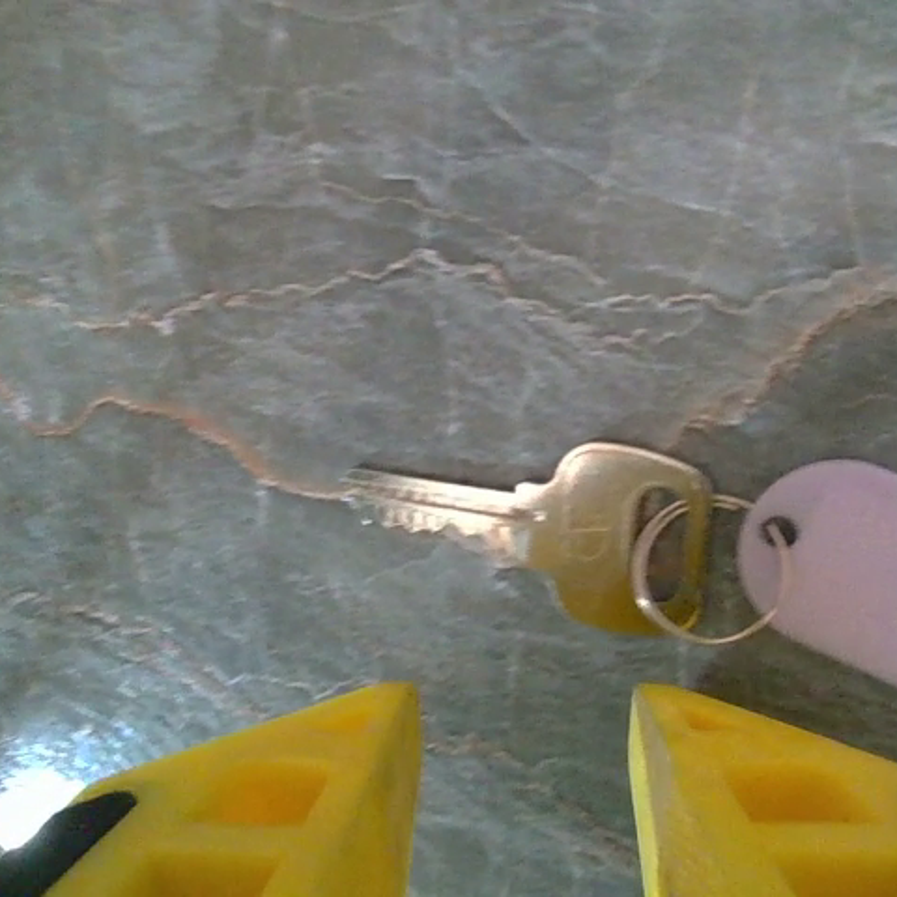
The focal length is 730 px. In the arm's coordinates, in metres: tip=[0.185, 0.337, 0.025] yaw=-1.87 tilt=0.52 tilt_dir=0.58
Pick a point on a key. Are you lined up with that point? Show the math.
Key: at (569, 527)
Where the gripper would land: (548, 694)
Offset right in the image ≈ 0.003 m
Offset up in the image ≈ 0.023 m
Image right, in the arm's axes = (cos(yaw), sin(yaw)) = (cos(-1.87), sin(-1.87)) = (-0.295, -0.956)
Image up, in the arm's axes = (-sin(yaw), cos(yaw)) = (0.956, -0.295)
Move = offset right × image right + offset up × image up = 0.003 × (-0.295, -0.956) + 0.023 × (0.956, -0.295) = (0.021, -0.010) m
New position = tip + move = (0.185, 0.337) + (0.021, -0.010) = (0.206, 0.327) m
Distance to move = √(0.021² + (-0.010)²) = 0.023 m
Lined up (within 0.02 m)? 0.023 ≥ 0.02, so no
